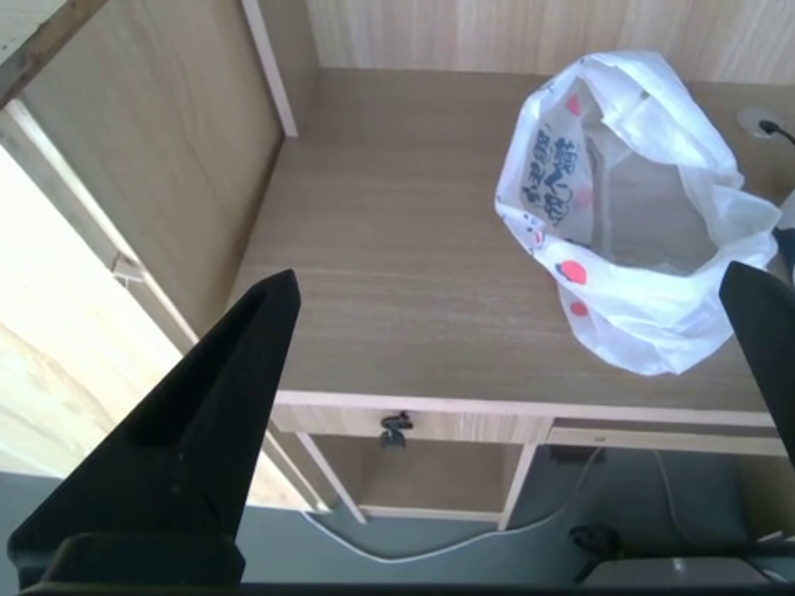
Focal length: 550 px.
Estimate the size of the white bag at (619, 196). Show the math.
Real size: about 27.3 cm
Opposite edges: (538, 89), (727, 339)
Size in the image = sqrt((727 - 538)^2 + (339 - 89)^2) = 313 px
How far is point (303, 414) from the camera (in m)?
0.557
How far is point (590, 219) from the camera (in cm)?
56.9
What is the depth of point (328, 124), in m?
0.669
